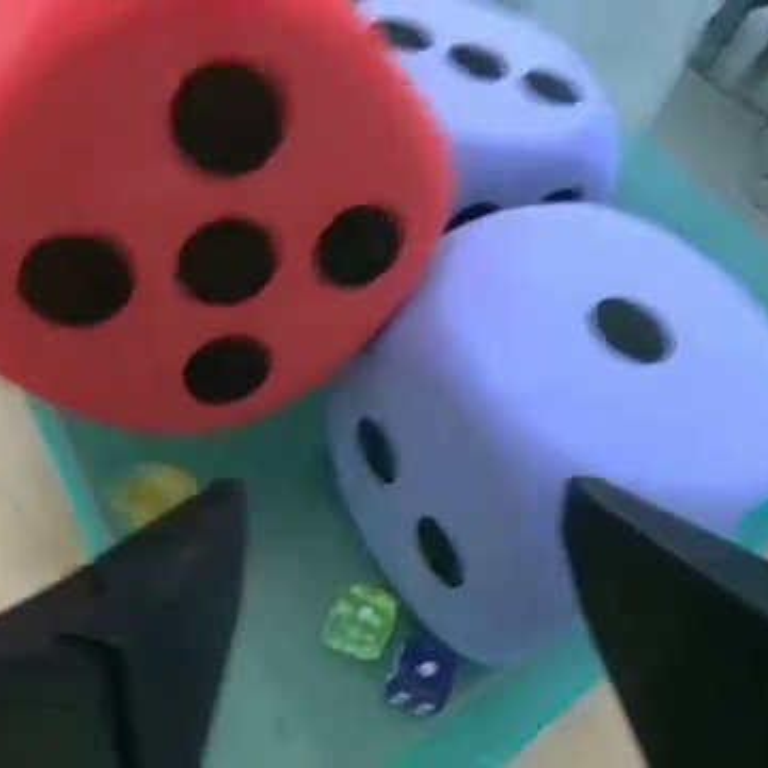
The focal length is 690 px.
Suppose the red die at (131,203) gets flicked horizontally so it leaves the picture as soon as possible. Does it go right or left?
left
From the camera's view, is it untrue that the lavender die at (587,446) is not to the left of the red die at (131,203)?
no
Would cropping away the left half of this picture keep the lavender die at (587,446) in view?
yes
